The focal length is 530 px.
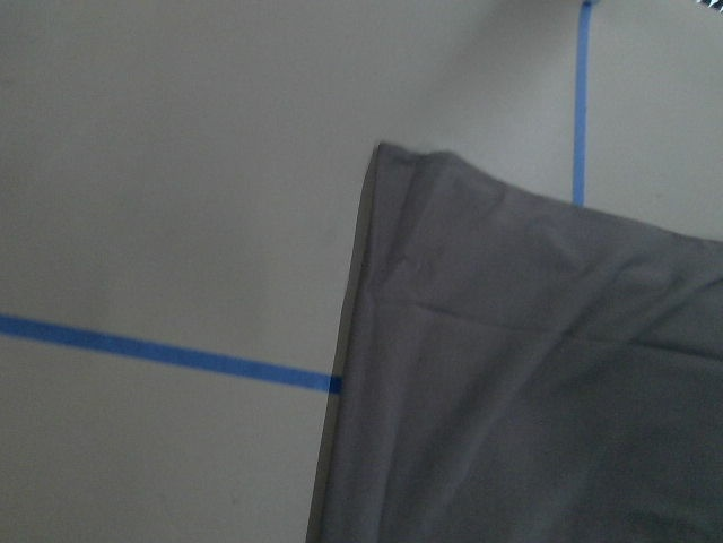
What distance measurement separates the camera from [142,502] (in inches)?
10.07

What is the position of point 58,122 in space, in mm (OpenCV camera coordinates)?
(-165, -83, 285)

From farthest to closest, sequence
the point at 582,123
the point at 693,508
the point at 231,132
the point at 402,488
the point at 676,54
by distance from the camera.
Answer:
the point at 676,54 → the point at 582,123 → the point at 693,508 → the point at 231,132 → the point at 402,488

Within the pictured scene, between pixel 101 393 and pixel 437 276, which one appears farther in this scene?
pixel 437 276

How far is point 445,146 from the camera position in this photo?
1.173 feet

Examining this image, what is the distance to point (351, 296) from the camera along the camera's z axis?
31.1 cm

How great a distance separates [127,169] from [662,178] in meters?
0.38

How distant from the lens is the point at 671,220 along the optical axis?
40.3cm

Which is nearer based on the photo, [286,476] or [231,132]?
[286,476]

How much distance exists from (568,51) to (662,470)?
313 millimetres

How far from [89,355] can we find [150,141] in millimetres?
122

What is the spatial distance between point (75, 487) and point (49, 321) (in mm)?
81

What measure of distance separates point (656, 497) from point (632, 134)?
10.43 inches

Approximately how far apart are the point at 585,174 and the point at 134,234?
1.017 ft

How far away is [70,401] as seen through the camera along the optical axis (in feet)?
0.84

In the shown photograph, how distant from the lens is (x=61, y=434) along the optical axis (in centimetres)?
25.2

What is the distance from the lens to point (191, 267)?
0.29 m

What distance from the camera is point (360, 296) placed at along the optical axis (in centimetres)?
31.0

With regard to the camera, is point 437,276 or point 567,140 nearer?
point 437,276

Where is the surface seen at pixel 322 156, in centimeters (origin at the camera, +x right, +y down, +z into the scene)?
(-2.5, -7.3, 32.8)

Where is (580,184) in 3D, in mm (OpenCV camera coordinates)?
(159, -65, 384)

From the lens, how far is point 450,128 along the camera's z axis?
0.36 meters

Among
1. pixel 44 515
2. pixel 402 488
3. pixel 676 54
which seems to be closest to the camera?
pixel 44 515
